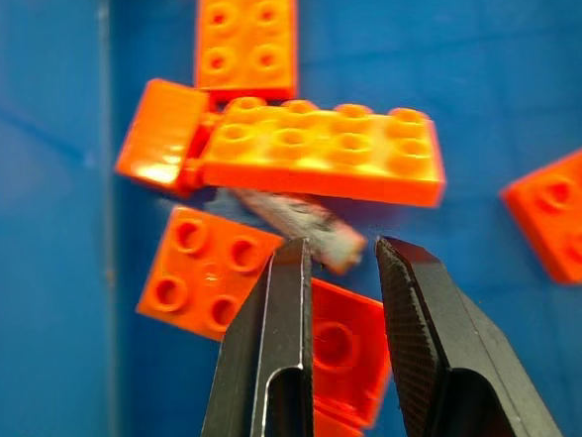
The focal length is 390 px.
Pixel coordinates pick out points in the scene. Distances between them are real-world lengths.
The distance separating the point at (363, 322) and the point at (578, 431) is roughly 73 millimeters.
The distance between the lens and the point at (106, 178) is 136 millimeters.
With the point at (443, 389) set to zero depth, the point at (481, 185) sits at 66 millimeters.
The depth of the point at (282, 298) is 73 millimeters.
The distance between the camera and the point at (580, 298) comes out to 118 millimeters.
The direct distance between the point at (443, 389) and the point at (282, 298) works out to 31 millimeters.
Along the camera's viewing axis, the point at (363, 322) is 105 millimeters out.
